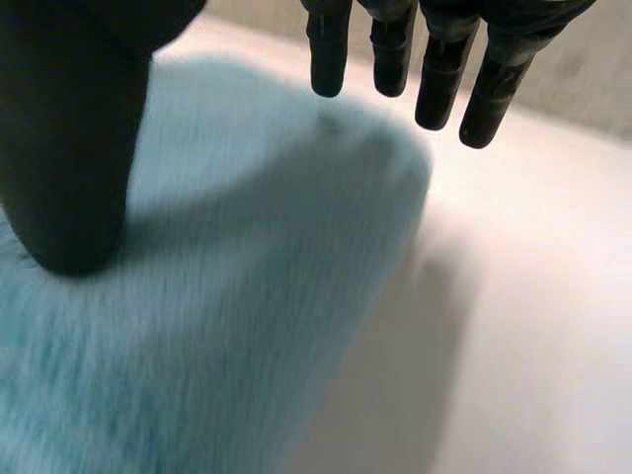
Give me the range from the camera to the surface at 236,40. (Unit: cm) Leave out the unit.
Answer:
69.2
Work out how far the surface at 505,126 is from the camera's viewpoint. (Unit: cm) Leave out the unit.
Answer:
52.0
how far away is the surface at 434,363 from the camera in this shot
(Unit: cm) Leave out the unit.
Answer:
29.3
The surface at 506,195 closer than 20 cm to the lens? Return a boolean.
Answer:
false
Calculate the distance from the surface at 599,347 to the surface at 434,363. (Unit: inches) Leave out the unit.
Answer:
5.2
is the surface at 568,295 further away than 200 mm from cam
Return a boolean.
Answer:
true
